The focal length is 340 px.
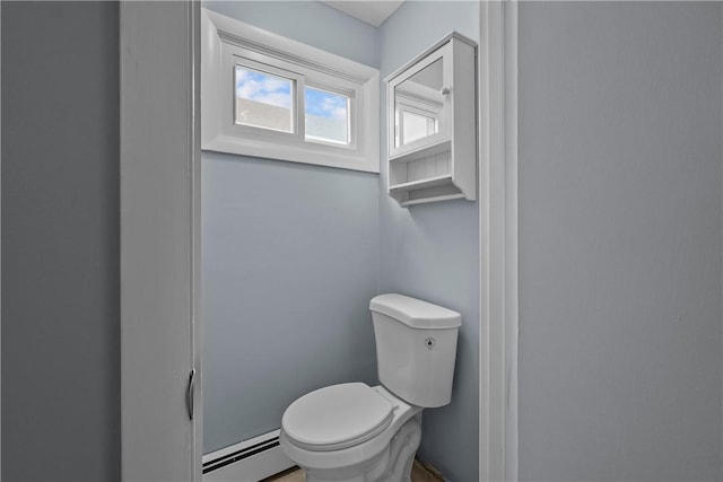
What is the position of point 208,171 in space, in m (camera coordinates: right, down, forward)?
(-0.63, -0.29, 1.39)

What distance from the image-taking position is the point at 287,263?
156 cm

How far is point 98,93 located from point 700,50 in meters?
0.80

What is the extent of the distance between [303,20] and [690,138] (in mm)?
1591

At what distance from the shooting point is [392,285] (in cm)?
173

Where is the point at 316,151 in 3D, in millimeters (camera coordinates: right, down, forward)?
(-216, -433, 1637)

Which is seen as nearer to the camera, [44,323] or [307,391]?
[44,323]

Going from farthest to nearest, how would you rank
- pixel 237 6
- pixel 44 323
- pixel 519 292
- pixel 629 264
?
1. pixel 237 6
2. pixel 519 292
3. pixel 629 264
4. pixel 44 323

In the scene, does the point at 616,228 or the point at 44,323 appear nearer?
the point at 44,323

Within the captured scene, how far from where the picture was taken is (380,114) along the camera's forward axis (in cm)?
179

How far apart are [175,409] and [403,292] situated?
1.32 metres

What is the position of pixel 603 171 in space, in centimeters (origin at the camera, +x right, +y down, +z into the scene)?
(43, -12, 60)

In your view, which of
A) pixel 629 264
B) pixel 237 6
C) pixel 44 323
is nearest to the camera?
pixel 44 323

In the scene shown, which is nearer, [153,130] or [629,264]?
[153,130]

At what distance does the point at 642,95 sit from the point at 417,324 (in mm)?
948

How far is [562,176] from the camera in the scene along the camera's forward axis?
0.67m

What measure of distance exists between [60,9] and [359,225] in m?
1.46

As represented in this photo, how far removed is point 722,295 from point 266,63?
1.70m

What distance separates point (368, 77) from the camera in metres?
1.78

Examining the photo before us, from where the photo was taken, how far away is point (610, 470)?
606mm

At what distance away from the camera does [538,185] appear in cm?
71

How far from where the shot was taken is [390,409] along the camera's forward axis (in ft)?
4.15

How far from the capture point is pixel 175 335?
402 millimetres
